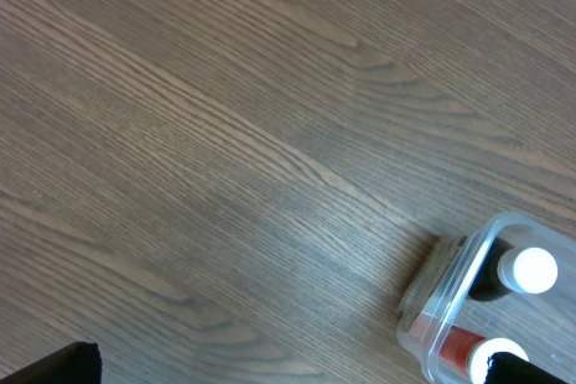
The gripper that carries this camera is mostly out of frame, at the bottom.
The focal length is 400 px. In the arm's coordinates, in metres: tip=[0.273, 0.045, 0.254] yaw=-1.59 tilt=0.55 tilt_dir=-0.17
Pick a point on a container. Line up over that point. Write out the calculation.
Container: pixel (569, 322)
Where the gripper would land: (261, 288)
Gap right in the picture ≈ 0.288 m
Gap up in the picture ≈ -0.031 m
Picture right, in the arm's axes = (cos(yaw), sin(yaw)) = (cos(-1.59), sin(-1.59)) = (-0.019, -1.000)
Picture up, in the arm's axes = (-sin(yaw), cos(yaw)) = (1.000, -0.019)
Move = gap right × picture right + gap up × picture up = 0.288 × (-0.019, -1.000) + (-0.031) × (1.000, -0.019) = (-0.036, -0.287) m
Target = tip + move = (0.273, 0.045) + (-0.036, -0.287) = (0.237, -0.242) m
Distance to move = √((-0.036)² + (-0.287)²) = 0.289 m
Already lined up (within 0.02 m)? 0.289 ≥ 0.02, so no
